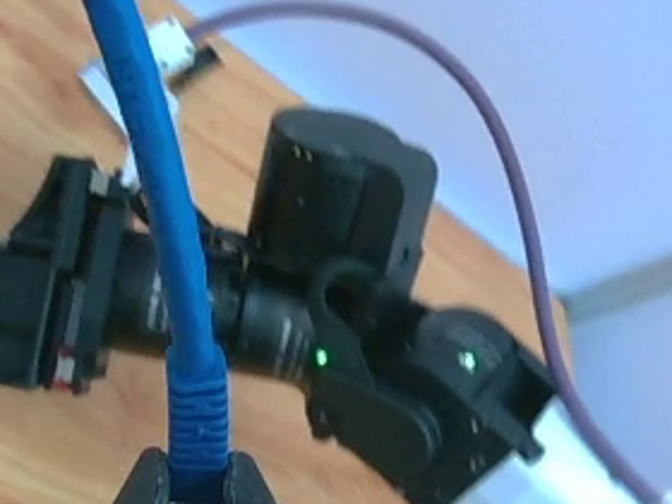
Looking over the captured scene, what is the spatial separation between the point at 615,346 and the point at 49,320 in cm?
83.9

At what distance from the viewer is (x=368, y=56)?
82.1 centimetres

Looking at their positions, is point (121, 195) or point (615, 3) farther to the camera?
point (615, 3)

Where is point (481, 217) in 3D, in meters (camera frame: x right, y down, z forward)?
(0.147, -0.034, 1.010)

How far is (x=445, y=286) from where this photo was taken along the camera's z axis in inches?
36.21

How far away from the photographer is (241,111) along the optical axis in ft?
2.493

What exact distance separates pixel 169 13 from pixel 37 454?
0.383m

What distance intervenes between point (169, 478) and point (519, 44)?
0.744 meters

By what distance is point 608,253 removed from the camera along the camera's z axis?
1080 millimetres

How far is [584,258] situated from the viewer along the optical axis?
3.567 ft

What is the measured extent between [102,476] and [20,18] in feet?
0.992

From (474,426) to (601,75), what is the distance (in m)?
0.558

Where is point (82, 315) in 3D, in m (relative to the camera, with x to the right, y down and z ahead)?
(-0.104, 0.026, 0.377)

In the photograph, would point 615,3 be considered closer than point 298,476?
No

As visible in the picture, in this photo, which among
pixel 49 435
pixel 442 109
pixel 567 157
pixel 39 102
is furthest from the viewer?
pixel 567 157

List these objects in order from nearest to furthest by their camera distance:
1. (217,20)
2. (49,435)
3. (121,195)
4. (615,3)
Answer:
1. (121,195)
2. (49,435)
3. (217,20)
4. (615,3)

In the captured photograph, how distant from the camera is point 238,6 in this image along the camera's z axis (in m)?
0.770

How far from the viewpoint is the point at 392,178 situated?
0.368 meters

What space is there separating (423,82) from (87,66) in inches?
12.79

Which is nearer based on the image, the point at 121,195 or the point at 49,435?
the point at 121,195

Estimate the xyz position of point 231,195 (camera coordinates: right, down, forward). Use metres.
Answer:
(-0.080, -0.042, 0.707)

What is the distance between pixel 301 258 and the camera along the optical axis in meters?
0.388

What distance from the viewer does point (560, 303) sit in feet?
3.740
